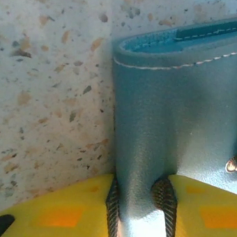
**Question:** In this wrist-cam shot, is the card holder at (208, 102) right of the fingers? True or false?
**Answer:** true

**Question:** what is distance of the card holder at (208, 102) to the camera
**Answer:** Somewhere near 7.8cm.

**Question:** Tell me whether the hand should shift up or down, as the wrist camera sees it, to point at the card holder at (208, 102).
**Answer:** That's a move up.

